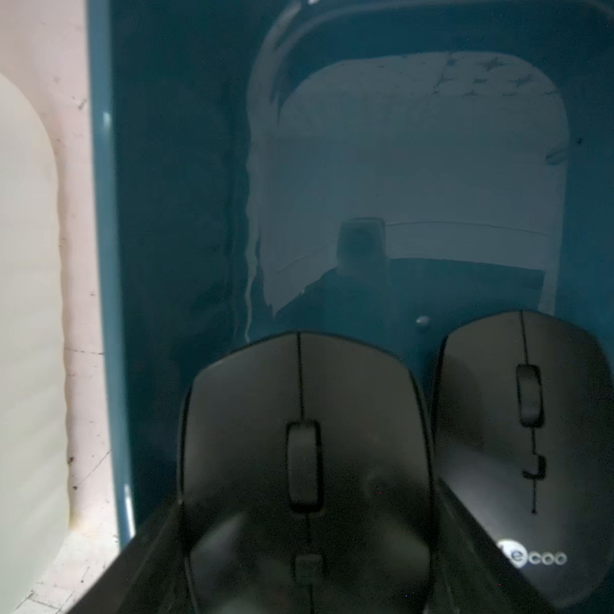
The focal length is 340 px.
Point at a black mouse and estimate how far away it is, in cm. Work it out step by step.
Location: (307, 531)
Edges: (179, 473), (431, 473)
Span in the image = 431 - 179 = 252 px
True span ≈ 5.3 cm
Distance = focal length × true span / span in the image = 340 × 5.3 / 252 = 7.2 cm
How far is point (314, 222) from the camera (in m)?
0.131
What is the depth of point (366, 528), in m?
0.070
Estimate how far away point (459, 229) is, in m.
0.123
